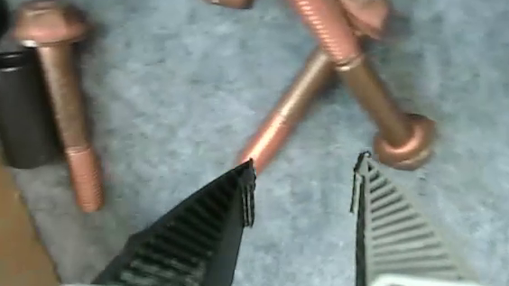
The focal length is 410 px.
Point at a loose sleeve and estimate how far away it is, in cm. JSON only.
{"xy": [22, 107], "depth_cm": 12.5}
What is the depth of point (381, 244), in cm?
8.9
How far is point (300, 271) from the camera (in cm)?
16.7
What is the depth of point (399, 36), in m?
0.129
